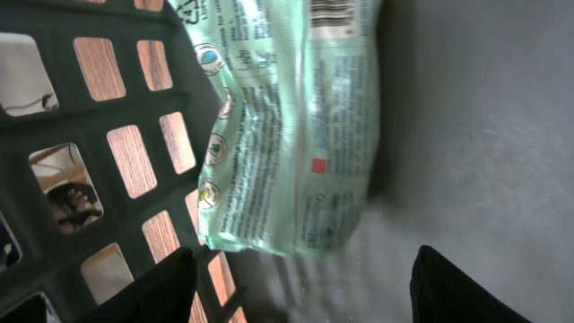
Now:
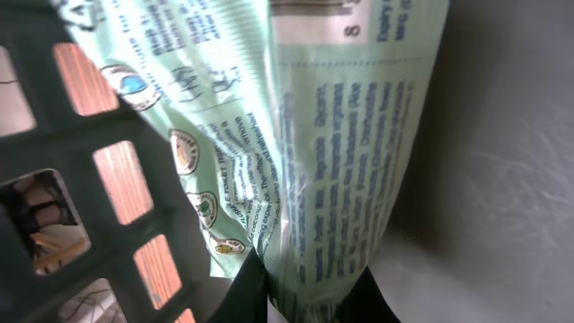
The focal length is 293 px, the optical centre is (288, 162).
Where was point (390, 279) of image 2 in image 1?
[380, 214]
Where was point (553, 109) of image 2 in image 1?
[475, 69]
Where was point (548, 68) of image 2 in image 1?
[467, 42]
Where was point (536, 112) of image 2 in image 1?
[465, 72]
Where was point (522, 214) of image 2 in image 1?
[468, 148]
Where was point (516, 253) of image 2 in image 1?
[468, 180]
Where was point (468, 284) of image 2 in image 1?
[438, 211]
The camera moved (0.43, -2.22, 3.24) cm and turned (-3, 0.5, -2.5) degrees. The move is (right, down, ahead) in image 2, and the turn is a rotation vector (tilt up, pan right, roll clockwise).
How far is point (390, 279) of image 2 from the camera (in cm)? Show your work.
Match in image 1: (380, 214)
Lens distortion: small
Without the rotation = (380, 214) rotated by (3, -0.5, 2.5) degrees = (374, 202)
Parallax in y = 202 - 279 = -77 px
Pixels from centre = 202 - 162 = 40 px
Depth = (focal length * move down - pixels from centre * move ahead) / parallax = (293 * (-2.22) - 40 * 3.24) / (-77) = (-650.46 - 129.6) / (-77) = -780.06 / (-77) = 10.1 cm
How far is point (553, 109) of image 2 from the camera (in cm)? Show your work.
Match in image 1: (475, 69)
Lens distortion: small
Without the rotation = (475, 69) rotated by (3, -0.5, 2.5) degrees = (479, 61)
Parallax in x = 479 - 553 = -74 px
Pixels from centre = 479 - 288 = 191 px
Depth = (focal length * move right - pixels from centre * move ahead) / parallax = (293 * 0.43 - 191 * 3.24) / (-74) = (125.99 - 618.84) / (-74) = -492.85 / (-74) = 6.7 cm
